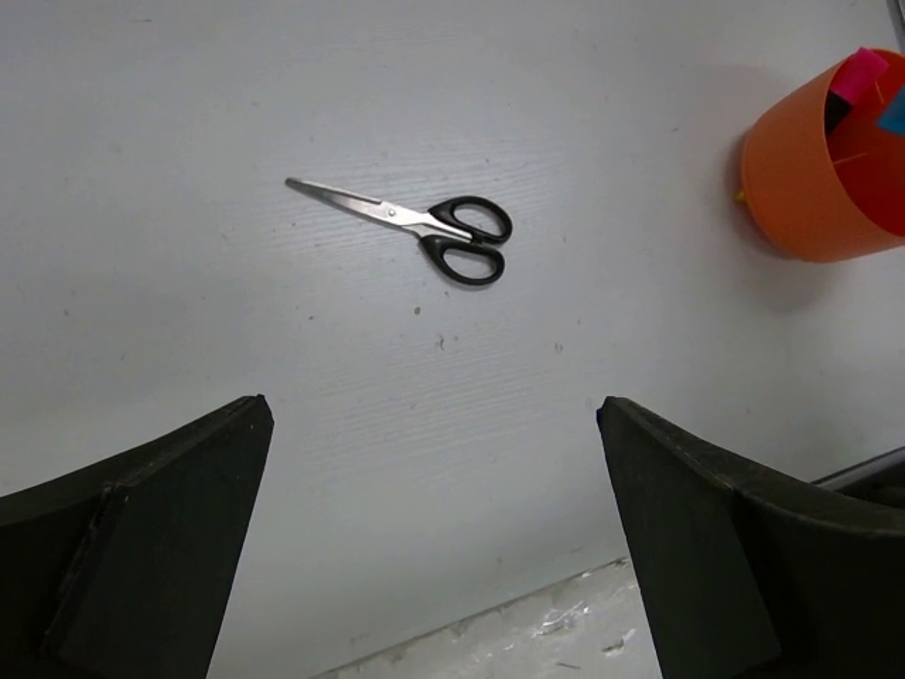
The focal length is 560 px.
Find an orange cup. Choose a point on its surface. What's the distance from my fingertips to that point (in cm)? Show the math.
Where the fingertips would meet: pixel (434, 408), depth ≈ 14.9 cm
Orange cup: pixel (799, 201), depth ≈ 41.2 cm
Forward = object depth - fingertip depth = 41.2 - 14.9 = 26.3 cm
Right of the fingertips ≈ 26.4 cm
Down from the fingertips ≈ -12.6 cm
Straight-line distance = √(forward² + right² + down²) = √(26.3² + 26.4² + (-12.6)²) = 39.3 cm
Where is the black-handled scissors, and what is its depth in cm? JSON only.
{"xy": [441, 232], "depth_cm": 38.8}
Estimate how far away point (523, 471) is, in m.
0.39
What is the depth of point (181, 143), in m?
0.34
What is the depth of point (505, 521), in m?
0.38
